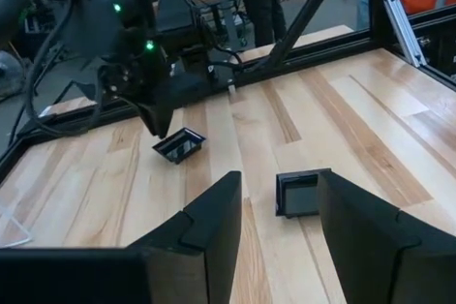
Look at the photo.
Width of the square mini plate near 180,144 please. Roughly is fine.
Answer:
6 cm
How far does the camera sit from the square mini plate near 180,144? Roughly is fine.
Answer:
47 cm
